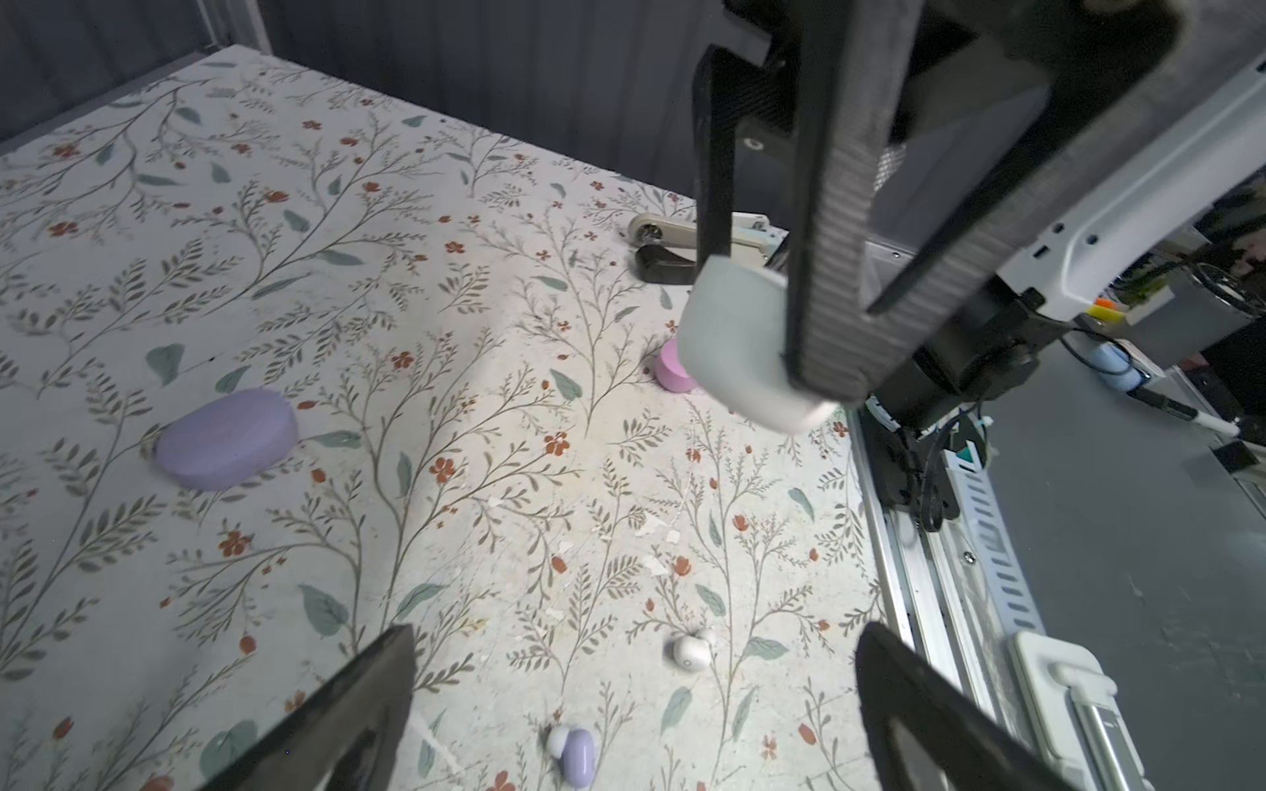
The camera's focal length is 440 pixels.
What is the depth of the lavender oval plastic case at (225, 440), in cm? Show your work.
True size ≈ 4.6 cm
Edges: (206, 404), (246, 479)
Apparent size = √((246 - 206)² + (479 - 404)²) = 85 px
Distance from the camera = focal length × true size / apparent size = 440 × 4.6 / 85 = 23.8 cm
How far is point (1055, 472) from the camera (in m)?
0.443
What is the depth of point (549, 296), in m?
0.400
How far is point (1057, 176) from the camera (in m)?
0.062
